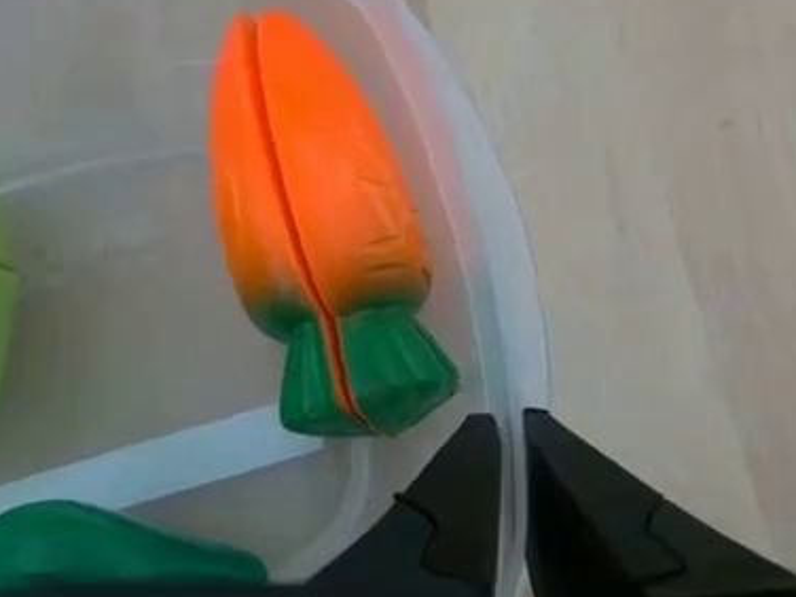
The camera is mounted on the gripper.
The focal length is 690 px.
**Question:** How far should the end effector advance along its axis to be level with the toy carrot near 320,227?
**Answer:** 1.8 cm

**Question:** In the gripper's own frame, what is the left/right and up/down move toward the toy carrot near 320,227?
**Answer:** Left 3.1 cm, up 3.0 cm

